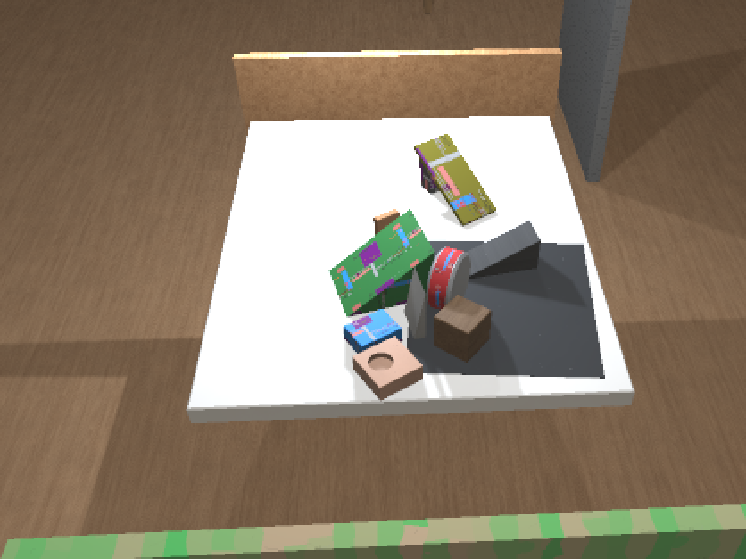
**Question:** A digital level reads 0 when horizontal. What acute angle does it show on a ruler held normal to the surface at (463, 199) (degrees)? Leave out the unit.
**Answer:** 60

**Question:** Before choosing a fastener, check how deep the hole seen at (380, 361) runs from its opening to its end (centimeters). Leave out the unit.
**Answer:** 0.9

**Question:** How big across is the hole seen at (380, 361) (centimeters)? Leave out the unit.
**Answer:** 3.2

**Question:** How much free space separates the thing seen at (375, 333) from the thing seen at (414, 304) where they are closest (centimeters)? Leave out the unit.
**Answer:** 1.7

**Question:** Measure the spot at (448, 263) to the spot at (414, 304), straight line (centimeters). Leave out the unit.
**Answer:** 7.1

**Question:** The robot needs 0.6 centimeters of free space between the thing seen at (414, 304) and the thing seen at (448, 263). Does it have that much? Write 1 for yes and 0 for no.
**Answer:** 1

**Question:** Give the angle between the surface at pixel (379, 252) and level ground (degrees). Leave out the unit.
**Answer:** 33

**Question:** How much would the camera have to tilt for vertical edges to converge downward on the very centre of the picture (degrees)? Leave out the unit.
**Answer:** 50

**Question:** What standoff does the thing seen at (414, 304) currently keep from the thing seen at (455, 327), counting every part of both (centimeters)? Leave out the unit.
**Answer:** 1.9

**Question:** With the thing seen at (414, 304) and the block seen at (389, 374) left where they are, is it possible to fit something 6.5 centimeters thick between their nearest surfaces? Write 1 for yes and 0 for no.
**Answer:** 0

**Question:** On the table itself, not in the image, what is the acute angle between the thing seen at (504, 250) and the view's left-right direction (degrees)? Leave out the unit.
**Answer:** 11

